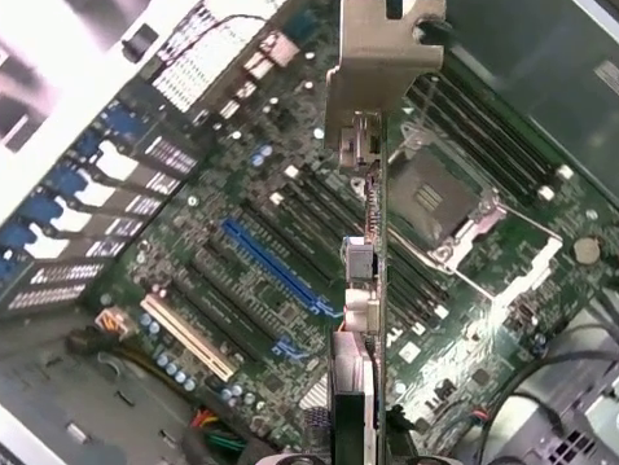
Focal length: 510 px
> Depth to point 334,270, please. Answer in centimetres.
38.2 cm
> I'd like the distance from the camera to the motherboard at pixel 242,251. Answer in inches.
15.3 in
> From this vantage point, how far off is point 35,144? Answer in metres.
0.244 m
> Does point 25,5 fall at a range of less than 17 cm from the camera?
no
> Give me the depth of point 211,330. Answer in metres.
0.386 m
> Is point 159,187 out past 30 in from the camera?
no
